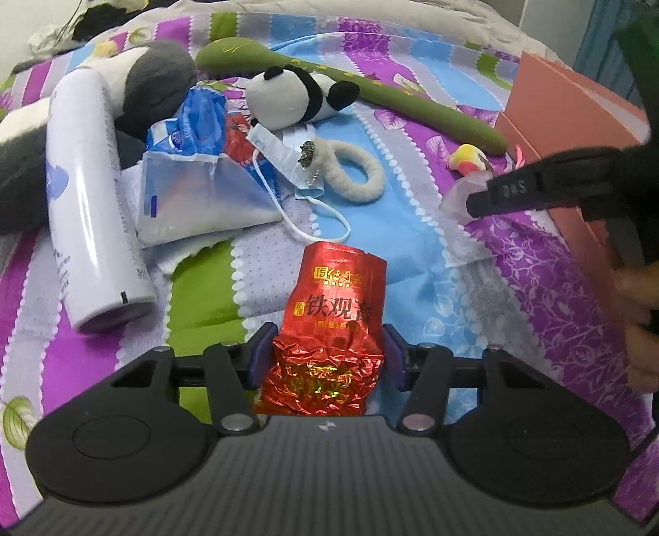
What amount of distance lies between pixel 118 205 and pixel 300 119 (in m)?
0.190

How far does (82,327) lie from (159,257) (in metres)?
0.074

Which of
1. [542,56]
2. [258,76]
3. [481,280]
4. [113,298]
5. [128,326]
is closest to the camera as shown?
[113,298]

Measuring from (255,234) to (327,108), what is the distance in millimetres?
164

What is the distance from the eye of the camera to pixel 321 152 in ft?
0.679

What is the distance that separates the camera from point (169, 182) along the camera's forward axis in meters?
0.166

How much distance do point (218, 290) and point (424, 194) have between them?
16.9 cm

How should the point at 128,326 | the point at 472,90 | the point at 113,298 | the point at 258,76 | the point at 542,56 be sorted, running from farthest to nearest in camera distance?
the point at 542,56 > the point at 472,90 > the point at 258,76 > the point at 128,326 > the point at 113,298

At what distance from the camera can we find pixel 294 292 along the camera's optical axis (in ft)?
0.489

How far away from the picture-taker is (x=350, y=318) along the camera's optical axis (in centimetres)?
13.8

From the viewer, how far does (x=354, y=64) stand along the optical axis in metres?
0.379

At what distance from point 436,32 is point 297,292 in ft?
1.897

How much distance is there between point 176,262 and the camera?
0.185 m

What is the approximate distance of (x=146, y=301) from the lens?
149 millimetres

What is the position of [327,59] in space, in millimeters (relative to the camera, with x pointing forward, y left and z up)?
(388, 2, 296)

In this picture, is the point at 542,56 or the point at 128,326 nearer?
the point at 128,326

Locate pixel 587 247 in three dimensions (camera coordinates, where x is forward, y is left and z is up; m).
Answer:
(0.185, -0.210, 0.010)

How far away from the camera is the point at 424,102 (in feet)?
0.956

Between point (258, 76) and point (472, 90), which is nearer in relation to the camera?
point (258, 76)

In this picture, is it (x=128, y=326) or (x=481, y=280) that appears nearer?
(x=128, y=326)

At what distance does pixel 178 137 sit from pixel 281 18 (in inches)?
15.89

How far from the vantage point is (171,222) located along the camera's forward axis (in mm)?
175

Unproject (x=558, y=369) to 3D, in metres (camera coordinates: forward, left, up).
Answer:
(0.145, -0.145, -0.069)
